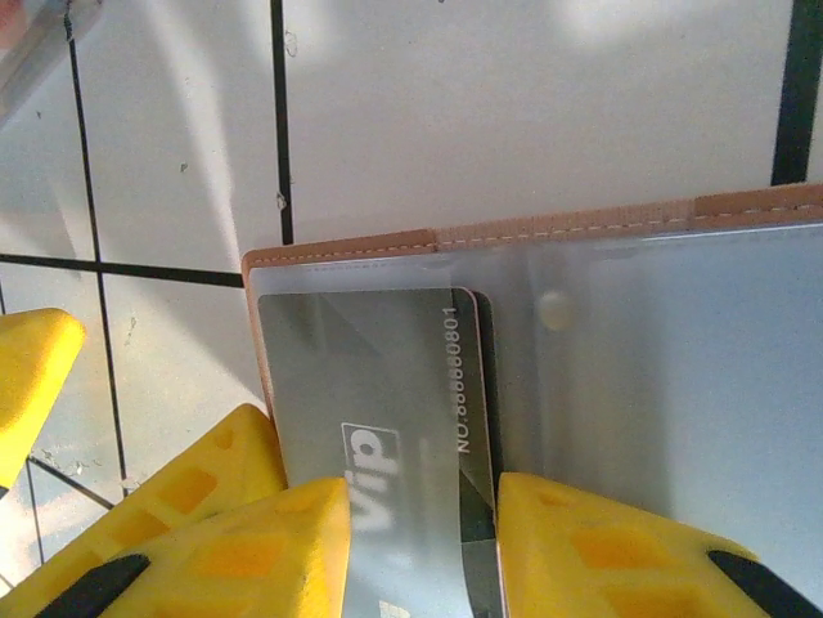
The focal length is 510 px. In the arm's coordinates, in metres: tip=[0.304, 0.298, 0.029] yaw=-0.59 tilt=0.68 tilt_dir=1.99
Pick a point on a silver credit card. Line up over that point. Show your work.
Silver credit card: pixel (373, 374)
Where the gripper would land: (439, 489)
Gap right in the image ≈ -0.014 m
Gap up in the image ≈ 0.022 m
Image right, in the arm's axes = (cos(yaw), sin(yaw)) = (cos(-0.59), sin(-0.59)) = (0.831, -0.556)
Image up, in the arm's axes = (-sin(yaw), cos(yaw)) = (0.556, 0.831)
Move = gap right × image right + gap up × image up = -0.014 × (0.831, -0.556) + 0.022 × (0.556, 0.831) = (0.001, 0.026) m
New position = tip + move = (0.304, 0.298) + (0.001, 0.026) = (0.305, 0.324) m
Length of the move = √(0.001² + 0.026²) = 0.026 m
Lined up before the move (within 0.02 m)? 0.026 ≥ 0.02, so no
